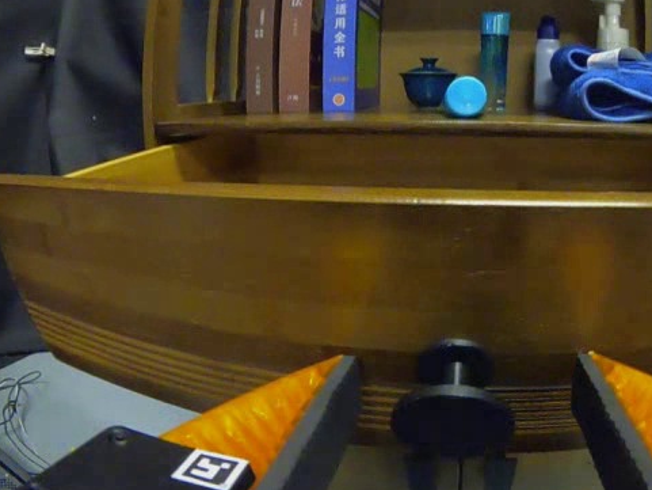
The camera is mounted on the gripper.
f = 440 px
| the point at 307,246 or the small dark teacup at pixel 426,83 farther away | The small dark teacup at pixel 426,83 |
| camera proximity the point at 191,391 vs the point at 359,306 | The point at 359,306 |
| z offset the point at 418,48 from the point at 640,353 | 17.6 inches |
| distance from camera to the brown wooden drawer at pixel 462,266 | 5.3 inches |
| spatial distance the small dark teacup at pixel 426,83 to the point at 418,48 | 5.3 inches |
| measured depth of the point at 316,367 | 5.8 inches |
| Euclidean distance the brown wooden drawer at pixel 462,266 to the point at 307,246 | 2.0 inches |
